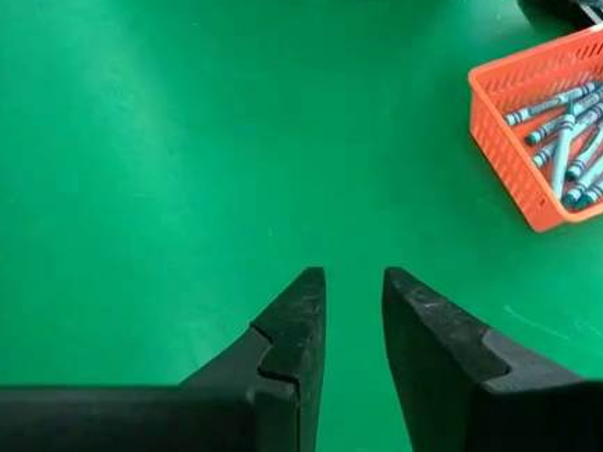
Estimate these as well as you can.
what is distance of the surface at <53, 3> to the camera 399 mm
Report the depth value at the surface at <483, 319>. 276 mm
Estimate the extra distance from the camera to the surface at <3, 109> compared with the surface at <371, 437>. 102 mm
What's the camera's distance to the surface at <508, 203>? 304 mm
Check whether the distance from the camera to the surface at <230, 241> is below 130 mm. No
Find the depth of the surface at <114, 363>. 278 mm
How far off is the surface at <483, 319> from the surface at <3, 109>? 382 mm
